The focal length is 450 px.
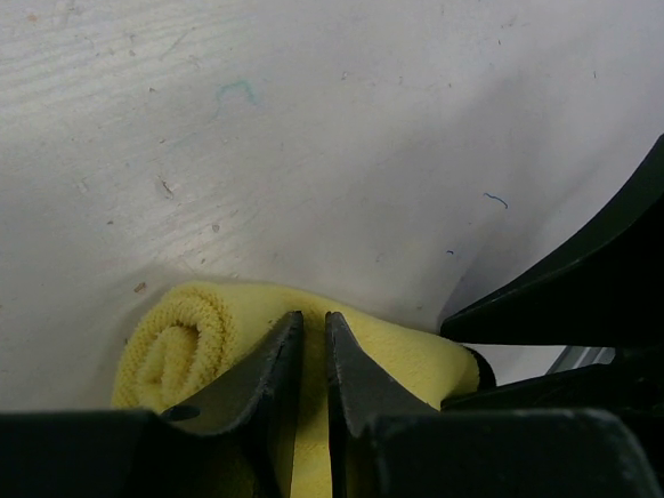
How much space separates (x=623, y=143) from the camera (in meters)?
0.328

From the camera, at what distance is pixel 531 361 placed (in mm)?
277

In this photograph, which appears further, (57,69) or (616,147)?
(616,147)

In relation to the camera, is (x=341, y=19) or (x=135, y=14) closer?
(x=135, y=14)

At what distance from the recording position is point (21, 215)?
0.107m

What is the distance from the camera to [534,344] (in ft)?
0.661

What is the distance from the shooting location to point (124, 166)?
0.120 m

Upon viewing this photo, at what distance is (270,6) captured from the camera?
0.460 feet

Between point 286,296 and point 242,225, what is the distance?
0.089 feet

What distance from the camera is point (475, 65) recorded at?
0.680 feet

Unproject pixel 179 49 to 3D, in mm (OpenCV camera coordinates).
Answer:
(-43, -56, 125)

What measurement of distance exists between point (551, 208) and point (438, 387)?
156 millimetres

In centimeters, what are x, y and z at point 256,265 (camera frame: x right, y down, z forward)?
(-2.5, 0.5, 14.8)

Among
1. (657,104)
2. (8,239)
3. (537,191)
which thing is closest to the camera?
(8,239)

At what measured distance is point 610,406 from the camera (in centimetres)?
13.2

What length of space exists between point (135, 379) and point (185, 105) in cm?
7.8

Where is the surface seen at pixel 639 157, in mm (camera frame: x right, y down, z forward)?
(248, -74, 351)

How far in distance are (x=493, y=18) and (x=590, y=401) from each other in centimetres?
17.6

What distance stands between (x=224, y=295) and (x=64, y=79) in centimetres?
6.8

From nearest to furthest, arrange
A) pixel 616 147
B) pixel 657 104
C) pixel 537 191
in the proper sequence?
pixel 537 191 < pixel 616 147 < pixel 657 104

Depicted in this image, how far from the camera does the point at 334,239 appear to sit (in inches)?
6.58

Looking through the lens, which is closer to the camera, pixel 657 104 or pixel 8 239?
pixel 8 239
